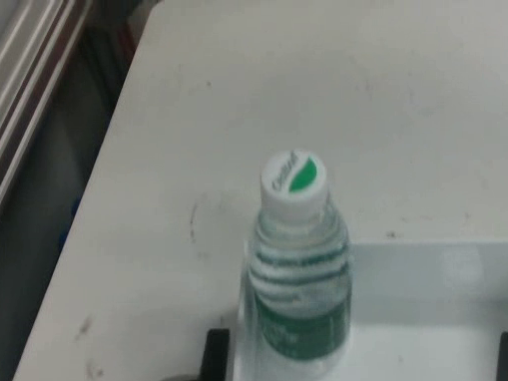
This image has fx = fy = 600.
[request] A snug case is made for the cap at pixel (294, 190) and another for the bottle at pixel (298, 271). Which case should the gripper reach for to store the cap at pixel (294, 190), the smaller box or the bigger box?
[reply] The smaller box.
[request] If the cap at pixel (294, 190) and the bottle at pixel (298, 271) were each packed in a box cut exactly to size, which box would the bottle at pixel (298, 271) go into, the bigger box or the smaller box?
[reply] The bigger box.
